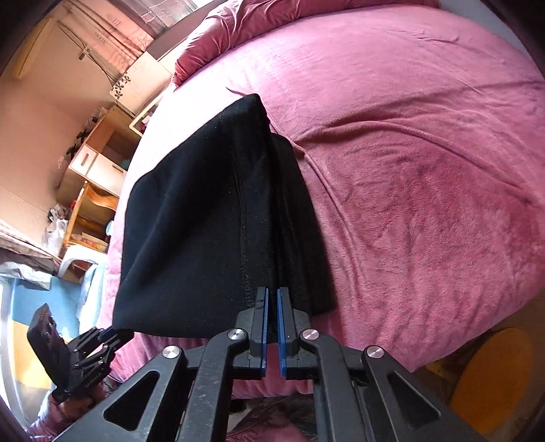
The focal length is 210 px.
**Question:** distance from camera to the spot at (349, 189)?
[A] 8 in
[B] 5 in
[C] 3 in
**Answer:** A

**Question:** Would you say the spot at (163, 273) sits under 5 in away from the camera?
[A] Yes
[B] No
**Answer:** B

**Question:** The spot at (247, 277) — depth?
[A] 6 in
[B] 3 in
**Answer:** A

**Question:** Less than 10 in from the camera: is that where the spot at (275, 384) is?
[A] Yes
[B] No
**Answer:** A

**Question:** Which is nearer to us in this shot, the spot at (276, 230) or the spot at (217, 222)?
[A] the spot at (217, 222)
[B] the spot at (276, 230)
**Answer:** B

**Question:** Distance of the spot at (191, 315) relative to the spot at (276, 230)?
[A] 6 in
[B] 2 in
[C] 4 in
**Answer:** C

